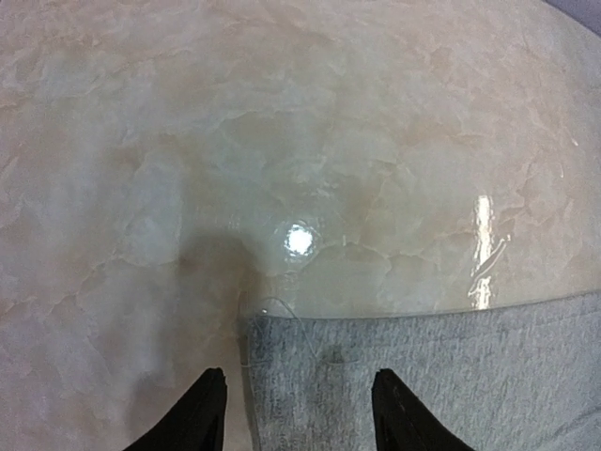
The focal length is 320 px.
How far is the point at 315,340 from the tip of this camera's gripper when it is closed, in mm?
43

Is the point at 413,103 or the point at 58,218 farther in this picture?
the point at 413,103

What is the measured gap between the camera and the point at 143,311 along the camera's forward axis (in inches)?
5.06

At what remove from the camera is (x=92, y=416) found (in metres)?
0.117

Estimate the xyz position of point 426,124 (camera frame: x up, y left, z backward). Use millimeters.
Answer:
(51, -68, -155)

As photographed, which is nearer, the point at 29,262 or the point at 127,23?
the point at 29,262

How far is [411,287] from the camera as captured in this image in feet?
0.470

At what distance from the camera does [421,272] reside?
14.5cm

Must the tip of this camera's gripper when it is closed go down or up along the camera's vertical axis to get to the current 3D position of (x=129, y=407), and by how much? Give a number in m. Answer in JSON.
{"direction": "down", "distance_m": 0.037}

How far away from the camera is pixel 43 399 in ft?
0.375

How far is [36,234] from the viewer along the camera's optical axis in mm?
126

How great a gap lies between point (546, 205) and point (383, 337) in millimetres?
135

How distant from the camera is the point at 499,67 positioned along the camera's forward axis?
6.67 inches

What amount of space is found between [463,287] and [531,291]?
0.055m

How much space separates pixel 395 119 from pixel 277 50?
7.2 cm

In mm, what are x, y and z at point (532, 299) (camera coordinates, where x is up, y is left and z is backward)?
(-47, -139, -151)

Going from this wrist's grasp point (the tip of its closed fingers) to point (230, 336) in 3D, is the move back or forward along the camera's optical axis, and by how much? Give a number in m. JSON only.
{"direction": "forward", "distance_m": 0.039}

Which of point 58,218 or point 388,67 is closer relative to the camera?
point 58,218

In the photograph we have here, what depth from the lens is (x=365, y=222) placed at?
145 mm

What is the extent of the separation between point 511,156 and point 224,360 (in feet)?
0.629

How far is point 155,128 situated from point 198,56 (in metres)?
0.045

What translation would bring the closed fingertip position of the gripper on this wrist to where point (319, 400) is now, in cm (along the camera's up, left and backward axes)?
(-3.0, -1.0, -3.9)

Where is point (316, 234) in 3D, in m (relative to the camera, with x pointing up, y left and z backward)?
(-0.006, -0.008, -0.141)

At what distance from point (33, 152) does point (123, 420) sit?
0.484 ft

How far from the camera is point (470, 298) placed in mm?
146
